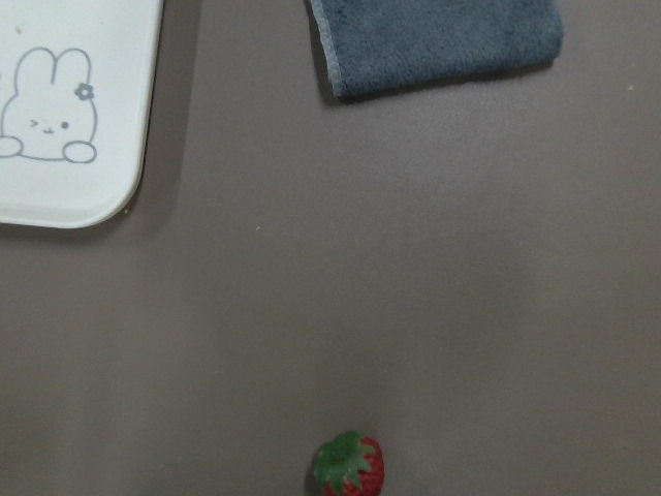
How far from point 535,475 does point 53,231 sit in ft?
0.902

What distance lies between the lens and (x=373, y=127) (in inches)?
9.88

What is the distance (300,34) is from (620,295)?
213 millimetres

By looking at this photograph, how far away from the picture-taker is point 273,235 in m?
0.248

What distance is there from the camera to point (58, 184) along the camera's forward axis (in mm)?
253

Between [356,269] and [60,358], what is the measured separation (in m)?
0.160

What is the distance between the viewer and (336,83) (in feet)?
0.790

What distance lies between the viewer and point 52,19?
0.262 meters

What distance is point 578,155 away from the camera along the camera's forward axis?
0.804 feet

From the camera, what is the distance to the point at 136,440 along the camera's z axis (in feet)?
0.793

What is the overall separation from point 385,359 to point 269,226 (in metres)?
0.090

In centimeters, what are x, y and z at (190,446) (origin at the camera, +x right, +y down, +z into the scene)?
(-7.1, 10.1, 24.0)

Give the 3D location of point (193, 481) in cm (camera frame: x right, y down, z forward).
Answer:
(-6.9, 11.7, 23.9)

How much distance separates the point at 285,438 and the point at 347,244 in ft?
0.335

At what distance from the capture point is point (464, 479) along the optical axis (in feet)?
0.763

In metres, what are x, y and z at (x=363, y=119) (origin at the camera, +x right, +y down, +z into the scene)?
(0.016, -0.067, 0.252)

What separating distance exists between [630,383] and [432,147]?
0.153m

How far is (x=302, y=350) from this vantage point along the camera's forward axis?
0.242 metres
